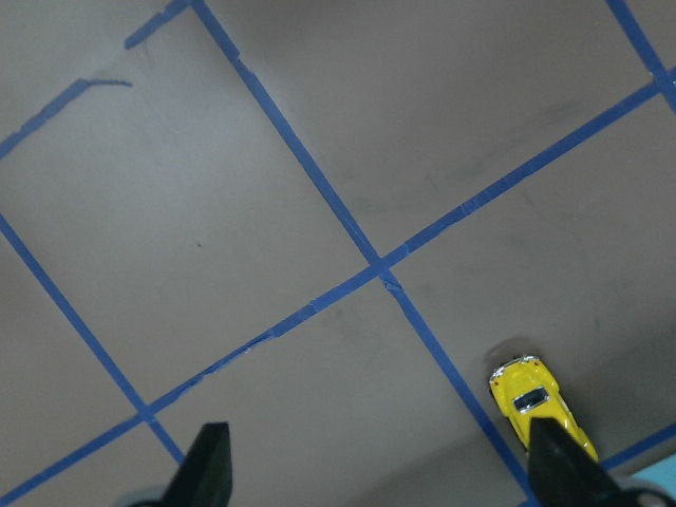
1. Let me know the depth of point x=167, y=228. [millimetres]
It's roughly 395 mm from the lens.
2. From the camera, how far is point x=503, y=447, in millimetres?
The camera is 403 mm from point x=503, y=447.
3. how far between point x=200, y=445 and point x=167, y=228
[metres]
Around 0.293 m, point to point.
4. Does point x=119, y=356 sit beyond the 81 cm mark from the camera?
Nope
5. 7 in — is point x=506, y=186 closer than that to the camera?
Nope
